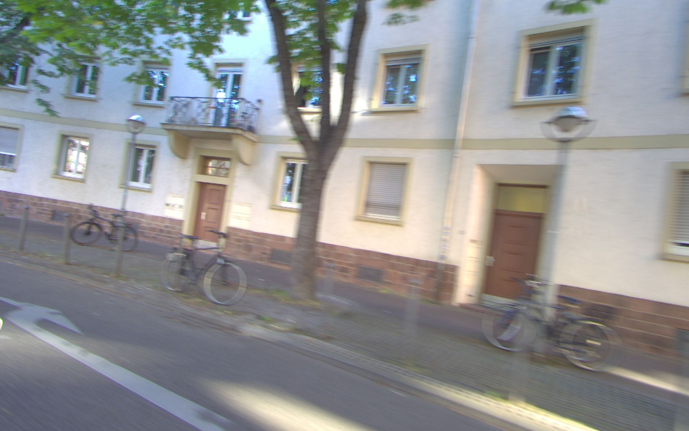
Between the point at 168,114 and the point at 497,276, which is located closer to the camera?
the point at 497,276

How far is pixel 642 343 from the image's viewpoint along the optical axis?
6.79 metres

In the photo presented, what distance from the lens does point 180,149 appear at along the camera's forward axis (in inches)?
498

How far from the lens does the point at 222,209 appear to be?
12.7 meters

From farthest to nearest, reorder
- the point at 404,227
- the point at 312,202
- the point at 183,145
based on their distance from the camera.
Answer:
1. the point at 183,145
2. the point at 404,227
3. the point at 312,202

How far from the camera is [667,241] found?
22.4 feet

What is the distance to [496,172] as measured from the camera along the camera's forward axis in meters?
8.95

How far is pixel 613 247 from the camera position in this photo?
7293mm

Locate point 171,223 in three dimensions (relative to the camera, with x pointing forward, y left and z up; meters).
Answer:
(12.89, 6.12, -0.27)

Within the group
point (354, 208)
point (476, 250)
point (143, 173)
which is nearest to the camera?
point (476, 250)

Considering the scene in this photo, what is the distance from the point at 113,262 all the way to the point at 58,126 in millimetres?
9200

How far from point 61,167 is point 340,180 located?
37.8 ft

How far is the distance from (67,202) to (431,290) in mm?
13794

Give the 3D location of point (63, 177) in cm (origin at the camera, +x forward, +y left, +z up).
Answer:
(1394, 1071, 136)

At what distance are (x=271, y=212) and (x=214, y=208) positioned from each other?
2.47m

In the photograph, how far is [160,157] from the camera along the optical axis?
13281 mm

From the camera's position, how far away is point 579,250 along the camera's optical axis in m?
7.60

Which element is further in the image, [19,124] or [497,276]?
[19,124]

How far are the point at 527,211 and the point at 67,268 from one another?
10201mm

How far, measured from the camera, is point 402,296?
9282 millimetres

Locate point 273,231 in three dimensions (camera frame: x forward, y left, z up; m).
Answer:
(11.56, 2.24, -0.50)

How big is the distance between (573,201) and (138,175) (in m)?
14.4

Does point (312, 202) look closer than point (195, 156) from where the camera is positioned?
Yes
